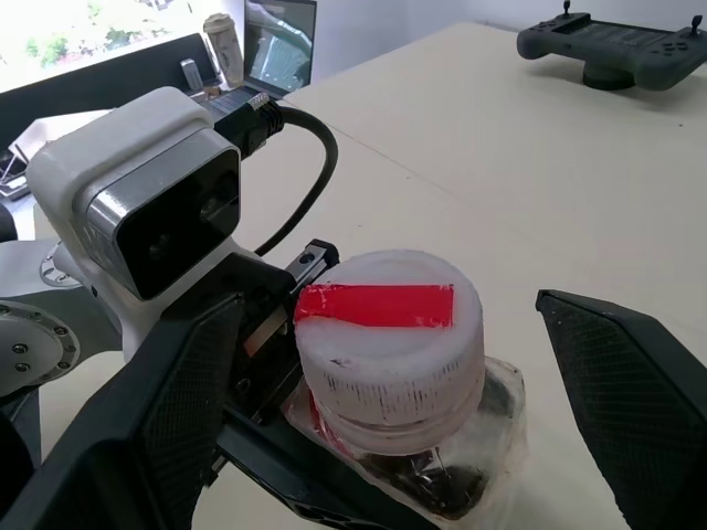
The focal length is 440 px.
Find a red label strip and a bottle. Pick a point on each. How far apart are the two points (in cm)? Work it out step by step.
Red label strip: at (373, 306), depth ≈ 10.1 cm
Bottle: at (401, 392), depth ≈ 8.9 cm
Gap in the image plane ≈ 1.7 cm
Depth gap = 10.1 − 8.9 = 1.2 cm
Distance = √(gap in the image plane² + depth gap²) = √(1.7² + 1.2²) = 2.1 cm
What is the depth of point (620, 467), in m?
0.073
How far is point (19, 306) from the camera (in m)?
0.186
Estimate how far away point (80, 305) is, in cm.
19.0
